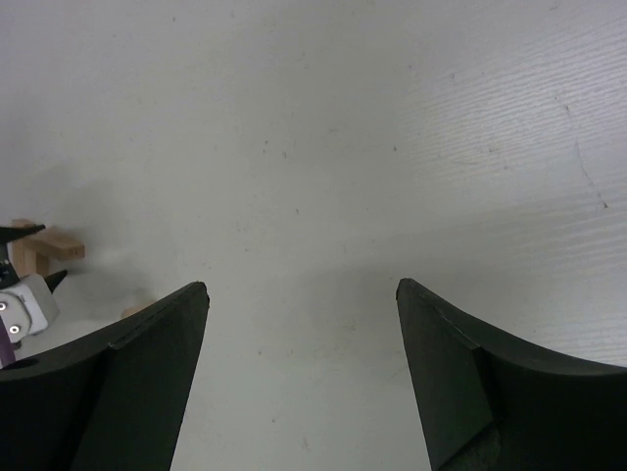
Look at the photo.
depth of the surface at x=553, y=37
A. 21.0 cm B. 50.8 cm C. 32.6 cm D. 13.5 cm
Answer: A. 21.0 cm
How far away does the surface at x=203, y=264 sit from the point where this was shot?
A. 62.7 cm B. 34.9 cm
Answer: B. 34.9 cm
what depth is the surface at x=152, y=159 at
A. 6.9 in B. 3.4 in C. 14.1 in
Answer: C. 14.1 in
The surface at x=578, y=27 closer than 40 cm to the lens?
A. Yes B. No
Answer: A. Yes
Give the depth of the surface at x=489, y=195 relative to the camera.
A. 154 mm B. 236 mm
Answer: B. 236 mm
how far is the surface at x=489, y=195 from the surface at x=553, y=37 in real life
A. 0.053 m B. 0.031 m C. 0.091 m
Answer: C. 0.091 m
